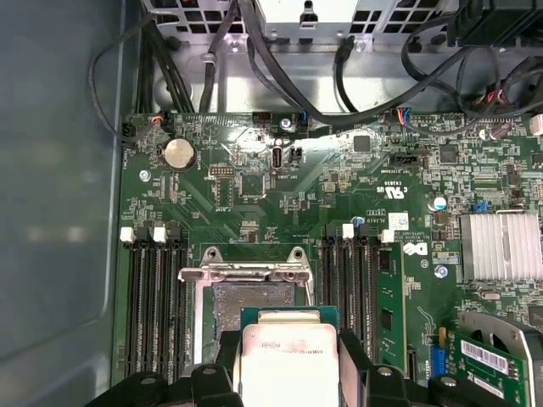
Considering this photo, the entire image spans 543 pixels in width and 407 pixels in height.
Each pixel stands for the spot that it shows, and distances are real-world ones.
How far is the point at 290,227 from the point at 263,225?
0.059 feet

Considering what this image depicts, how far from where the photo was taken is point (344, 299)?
0.212 m

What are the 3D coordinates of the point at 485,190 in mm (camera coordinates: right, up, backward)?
(144, 11, -223)

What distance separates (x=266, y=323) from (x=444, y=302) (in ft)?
0.427

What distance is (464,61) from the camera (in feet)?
0.721

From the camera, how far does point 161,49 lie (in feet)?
0.795

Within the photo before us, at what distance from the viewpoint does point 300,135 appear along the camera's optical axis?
0.751 ft

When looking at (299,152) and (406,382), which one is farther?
(299,152)

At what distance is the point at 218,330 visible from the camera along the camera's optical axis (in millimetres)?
212

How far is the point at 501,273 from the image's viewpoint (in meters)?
0.204

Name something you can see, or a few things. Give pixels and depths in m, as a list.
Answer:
- cpu [288, 349]: 0.148 m

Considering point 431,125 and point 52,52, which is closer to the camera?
point 52,52

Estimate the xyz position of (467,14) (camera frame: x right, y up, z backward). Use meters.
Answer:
(0.101, 0.098, -0.170)

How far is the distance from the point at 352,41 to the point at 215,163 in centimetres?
13.1

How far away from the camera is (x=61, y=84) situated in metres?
0.165

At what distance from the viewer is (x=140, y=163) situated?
22.7 centimetres

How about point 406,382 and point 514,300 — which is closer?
point 406,382

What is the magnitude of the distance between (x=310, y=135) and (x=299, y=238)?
70 millimetres
